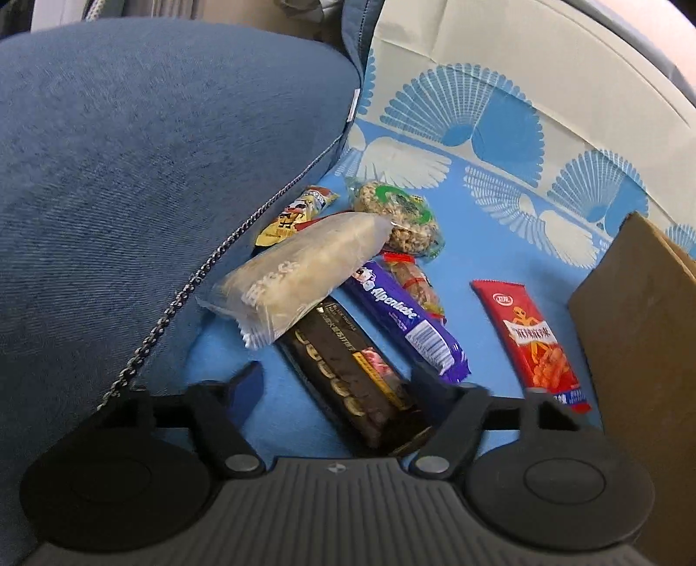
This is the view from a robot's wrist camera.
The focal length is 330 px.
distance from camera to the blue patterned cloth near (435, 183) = 17.5 inches.
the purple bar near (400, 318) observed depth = 7.6 inches.
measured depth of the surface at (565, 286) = 12.7 inches.
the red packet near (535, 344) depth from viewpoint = 8.8 inches.
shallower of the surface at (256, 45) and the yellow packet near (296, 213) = The surface at (256, 45).
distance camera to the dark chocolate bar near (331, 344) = 6.8 inches.
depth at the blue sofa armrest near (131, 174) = 3.5 inches.
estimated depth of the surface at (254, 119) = 6.4 inches.
